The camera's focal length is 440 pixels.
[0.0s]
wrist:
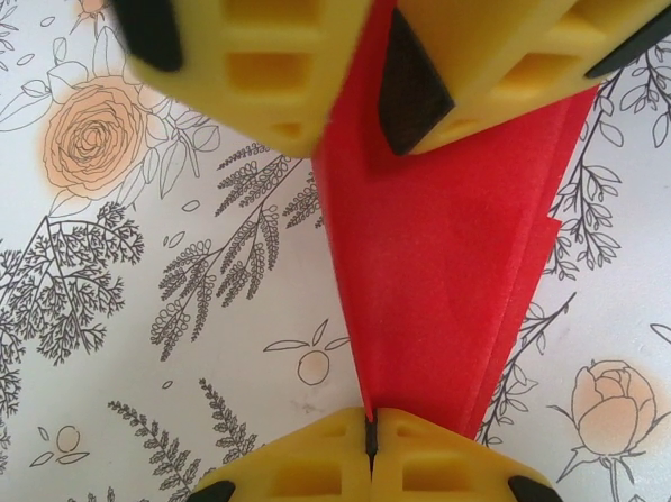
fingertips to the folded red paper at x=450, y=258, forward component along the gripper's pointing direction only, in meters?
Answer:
0.023
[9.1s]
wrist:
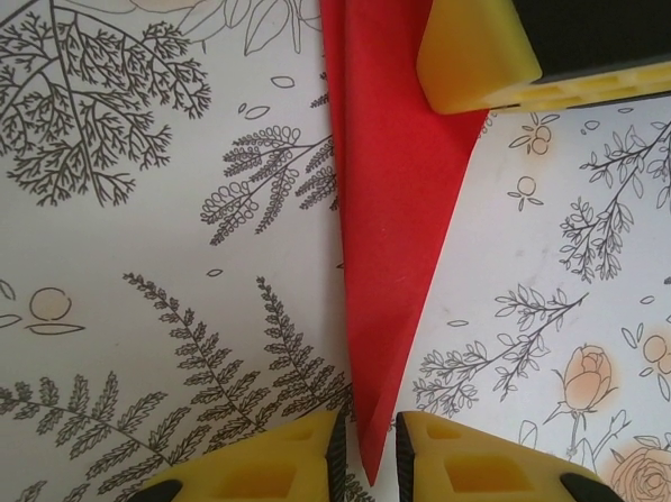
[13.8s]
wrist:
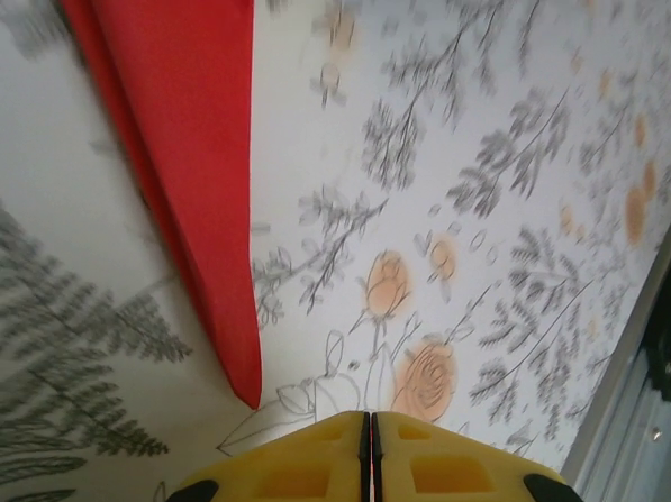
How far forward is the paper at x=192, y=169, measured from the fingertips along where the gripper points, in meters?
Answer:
0.017
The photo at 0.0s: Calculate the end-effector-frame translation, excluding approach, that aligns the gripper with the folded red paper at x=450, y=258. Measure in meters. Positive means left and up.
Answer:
(-0.018, 0.030)
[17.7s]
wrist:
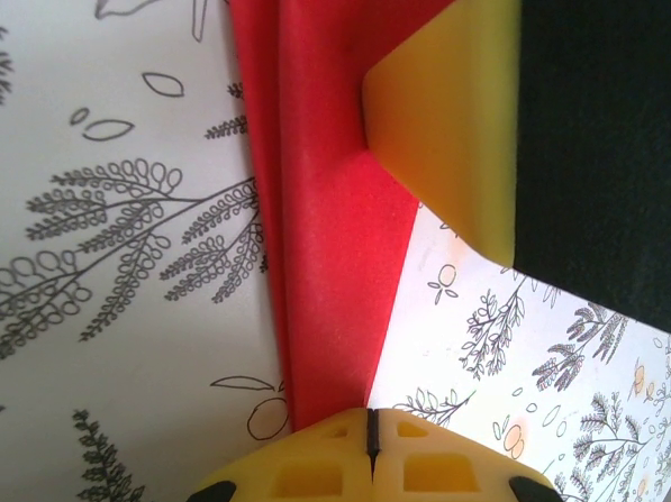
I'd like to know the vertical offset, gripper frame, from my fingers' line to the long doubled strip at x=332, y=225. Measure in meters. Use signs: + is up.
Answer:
0.044
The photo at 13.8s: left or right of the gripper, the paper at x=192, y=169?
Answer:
left
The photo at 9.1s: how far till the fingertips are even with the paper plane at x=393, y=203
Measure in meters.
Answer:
0.038
